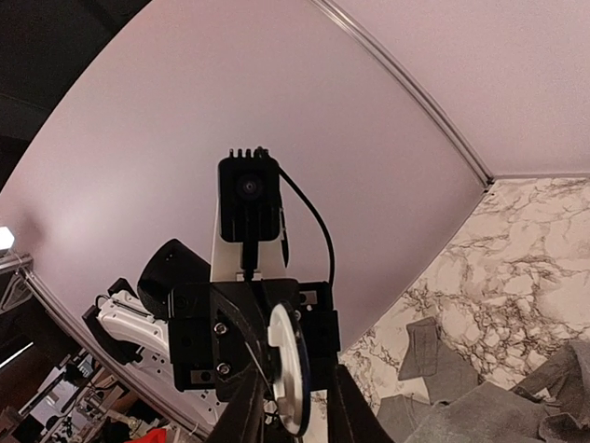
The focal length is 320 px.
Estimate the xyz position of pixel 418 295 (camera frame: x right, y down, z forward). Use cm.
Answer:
(25.4, 15.2, 62.1)

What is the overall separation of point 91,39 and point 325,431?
341.4 cm

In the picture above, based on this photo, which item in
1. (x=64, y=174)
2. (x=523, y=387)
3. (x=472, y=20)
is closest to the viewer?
(x=523, y=387)

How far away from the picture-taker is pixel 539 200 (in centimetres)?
48.7

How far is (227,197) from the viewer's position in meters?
0.182

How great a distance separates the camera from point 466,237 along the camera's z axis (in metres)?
0.624

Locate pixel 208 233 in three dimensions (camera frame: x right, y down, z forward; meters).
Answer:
(-0.193, 0.027, 0.697)

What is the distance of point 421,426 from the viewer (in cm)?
18.7

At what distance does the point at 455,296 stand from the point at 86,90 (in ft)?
3.079

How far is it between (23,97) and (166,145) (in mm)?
2512

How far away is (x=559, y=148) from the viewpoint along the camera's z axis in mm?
456

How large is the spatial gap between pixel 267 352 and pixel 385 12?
0.716m

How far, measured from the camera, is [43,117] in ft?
7.438

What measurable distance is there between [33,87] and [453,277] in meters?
3.161

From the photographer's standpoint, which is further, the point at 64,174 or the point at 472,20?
the point at 64,174

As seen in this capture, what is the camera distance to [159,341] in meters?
0.327

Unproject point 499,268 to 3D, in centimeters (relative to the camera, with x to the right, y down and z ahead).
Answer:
(35.2, 8.0, 47.5)

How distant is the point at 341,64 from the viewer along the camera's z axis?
0.704m

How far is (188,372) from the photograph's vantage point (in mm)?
172

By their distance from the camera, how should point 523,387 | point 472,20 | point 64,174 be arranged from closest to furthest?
1. point 523,387
2. point 472,20
3. point 64,174

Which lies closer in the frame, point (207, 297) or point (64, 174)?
point (207, 297)

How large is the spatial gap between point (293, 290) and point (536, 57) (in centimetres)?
52.7

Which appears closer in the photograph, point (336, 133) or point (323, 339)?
point (323, 339)
